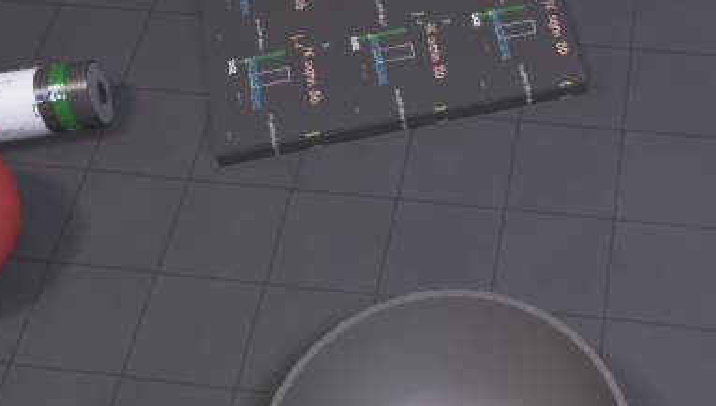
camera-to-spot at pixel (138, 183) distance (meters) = 0.521
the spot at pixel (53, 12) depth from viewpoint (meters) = 0.594
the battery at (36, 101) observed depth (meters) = 0.521
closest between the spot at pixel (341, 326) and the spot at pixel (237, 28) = spot at pixel (341, 326)
